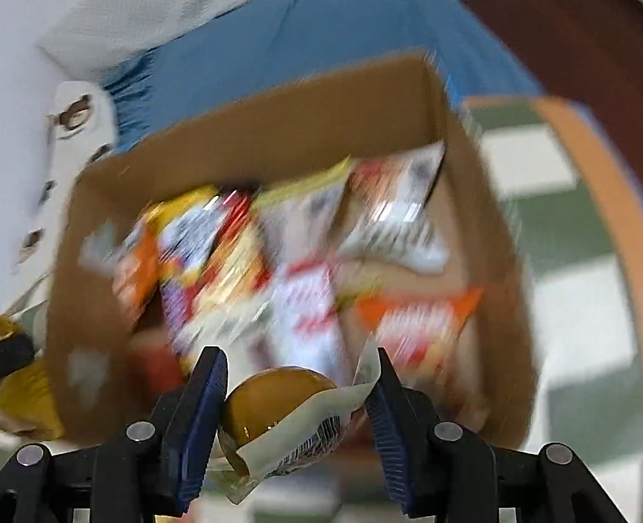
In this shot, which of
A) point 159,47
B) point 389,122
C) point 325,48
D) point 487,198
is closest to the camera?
point 487,198

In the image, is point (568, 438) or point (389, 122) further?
point (389, 122)

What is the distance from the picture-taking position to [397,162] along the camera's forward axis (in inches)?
11.98

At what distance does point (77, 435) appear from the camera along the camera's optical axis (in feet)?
0.869

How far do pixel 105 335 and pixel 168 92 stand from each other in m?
1.198

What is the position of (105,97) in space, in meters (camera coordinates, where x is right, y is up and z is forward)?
(-0.896, 0.692, 1.324)

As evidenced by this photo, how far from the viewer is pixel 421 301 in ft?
0.853

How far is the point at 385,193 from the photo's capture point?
0.959 ft

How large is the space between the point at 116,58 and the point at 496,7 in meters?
1.824

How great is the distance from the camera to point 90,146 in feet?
3.932

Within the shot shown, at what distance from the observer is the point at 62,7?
1.126 metres

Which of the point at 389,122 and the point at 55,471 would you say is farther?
the point at 389,122

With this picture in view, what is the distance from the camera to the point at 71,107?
1.238 m

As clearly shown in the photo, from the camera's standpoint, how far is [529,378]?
16.7 centimetres

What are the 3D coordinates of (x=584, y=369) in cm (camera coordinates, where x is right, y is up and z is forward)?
(19.5, -7.9, 22.7)

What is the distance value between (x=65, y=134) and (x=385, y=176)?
1458 millimetres

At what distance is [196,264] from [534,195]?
297 millimetres
